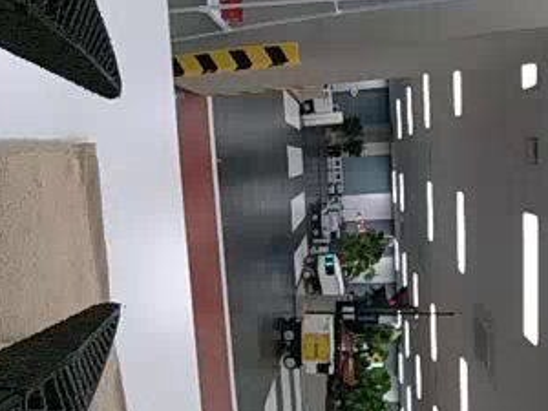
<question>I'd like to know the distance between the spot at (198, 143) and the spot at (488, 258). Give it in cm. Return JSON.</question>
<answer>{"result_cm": 403.9}</answer>
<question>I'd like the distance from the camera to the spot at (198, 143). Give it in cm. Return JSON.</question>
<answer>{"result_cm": 291.4}</answer>
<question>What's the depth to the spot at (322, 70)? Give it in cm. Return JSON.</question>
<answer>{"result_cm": 227.1}</answer>
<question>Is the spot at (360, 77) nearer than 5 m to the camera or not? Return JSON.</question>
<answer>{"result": true}</answer>
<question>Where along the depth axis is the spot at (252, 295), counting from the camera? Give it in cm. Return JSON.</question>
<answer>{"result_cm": 418.4}</answer>
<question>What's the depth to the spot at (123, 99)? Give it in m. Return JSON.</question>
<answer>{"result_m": 0.413}</answer>
